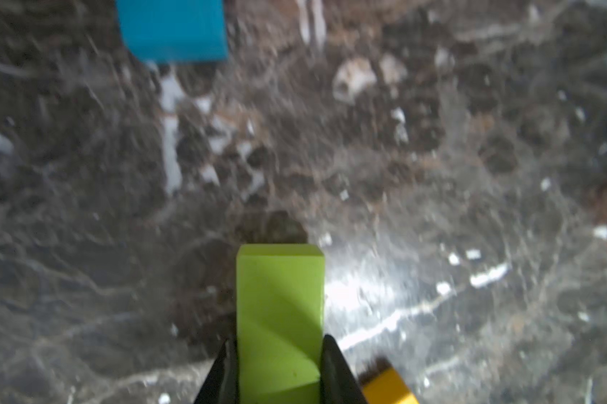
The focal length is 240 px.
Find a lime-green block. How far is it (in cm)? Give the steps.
Pixel: (280, 272)
Edge pixels: (237, 336), (322, 336)
Span in pixels = 322 - 237 = 85 px
True span: about 2.9 cm
Distance from the camera = focal length * true span / span in pixels = 240 * 2.9 / 85 = 8.2 cm
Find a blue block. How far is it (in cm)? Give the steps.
Pixel: (170, 30)
Edge pixels: (121, 31), (225, 31)
Span in pixels = 225 - 121 = 104 px
True span: about 2.9 cm
Distance from the camera = focal length * true span / span in pixels = 240 * 2.9 / 104 = 6.7 cm
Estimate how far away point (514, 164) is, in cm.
10.3
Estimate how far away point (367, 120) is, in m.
0.09
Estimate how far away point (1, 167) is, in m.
0.08
